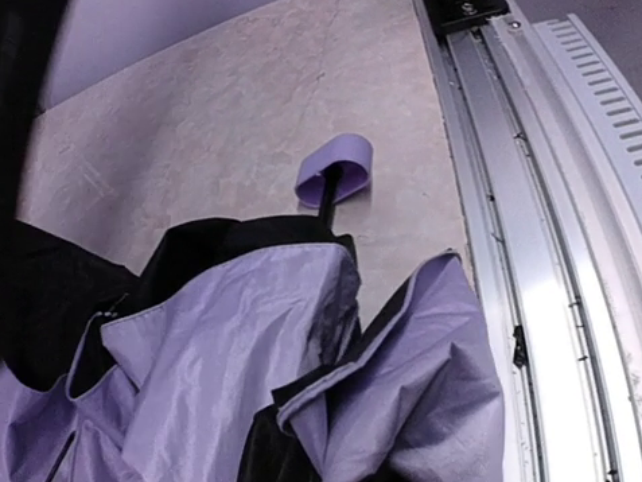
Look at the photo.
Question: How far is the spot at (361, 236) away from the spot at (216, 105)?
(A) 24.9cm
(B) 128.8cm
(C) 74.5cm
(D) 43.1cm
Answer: A

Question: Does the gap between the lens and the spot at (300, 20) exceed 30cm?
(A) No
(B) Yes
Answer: B

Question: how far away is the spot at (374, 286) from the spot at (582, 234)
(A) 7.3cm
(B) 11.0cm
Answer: B

